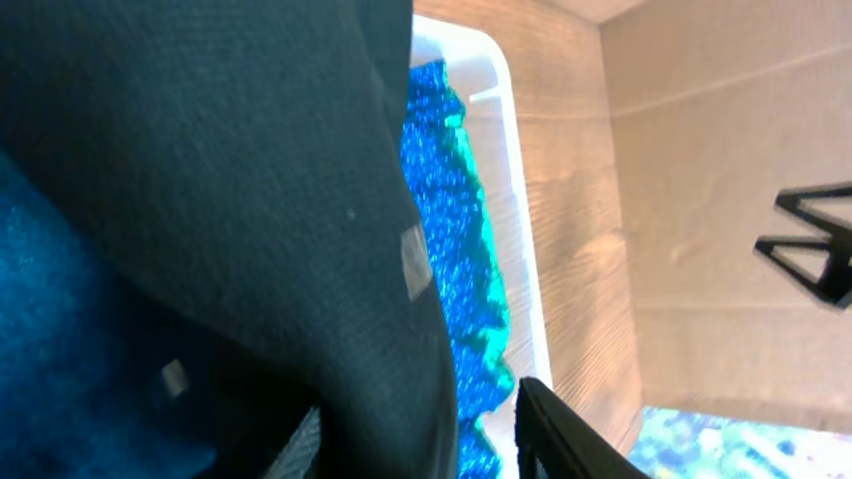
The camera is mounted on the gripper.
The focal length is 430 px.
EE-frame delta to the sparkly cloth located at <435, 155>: 0.005 m to the right; 0.009 m up; 0.166 m forward
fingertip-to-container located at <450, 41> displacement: 0.014 m to the right; 0.066 m up; 0.200 m forward
